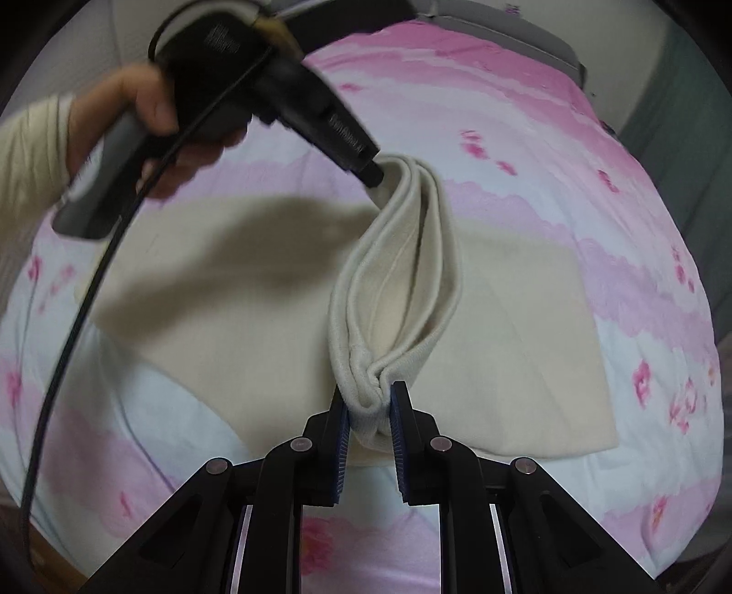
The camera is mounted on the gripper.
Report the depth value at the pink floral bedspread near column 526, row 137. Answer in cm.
40.5 cm.
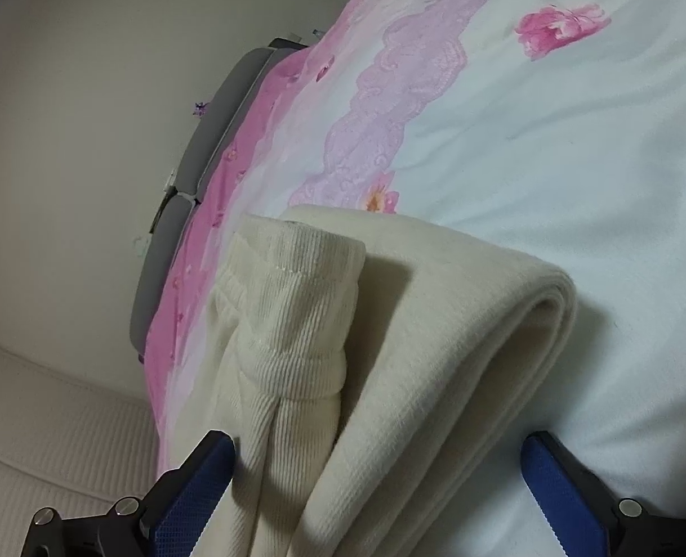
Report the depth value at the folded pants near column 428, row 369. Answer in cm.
7.6 cm.
